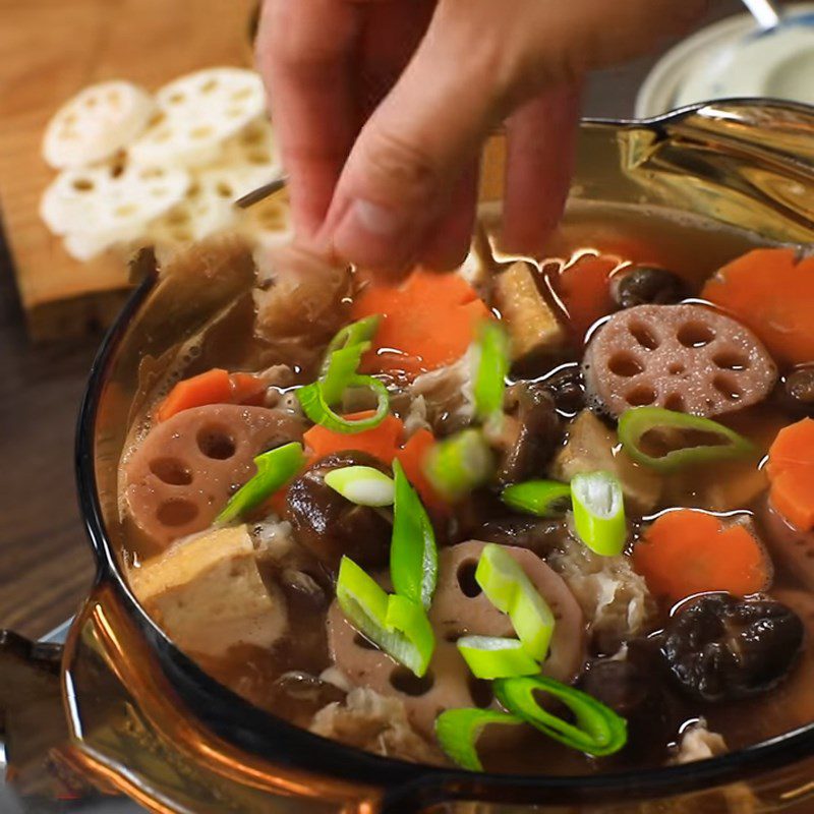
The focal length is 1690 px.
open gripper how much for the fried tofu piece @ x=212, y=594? 4.0 cm
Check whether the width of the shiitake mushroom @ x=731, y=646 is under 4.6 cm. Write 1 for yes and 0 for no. 1
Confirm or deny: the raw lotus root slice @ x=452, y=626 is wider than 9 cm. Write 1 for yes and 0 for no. 0
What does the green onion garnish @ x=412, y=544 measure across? 1.1 cm
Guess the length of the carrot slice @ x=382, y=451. 4.1 cm
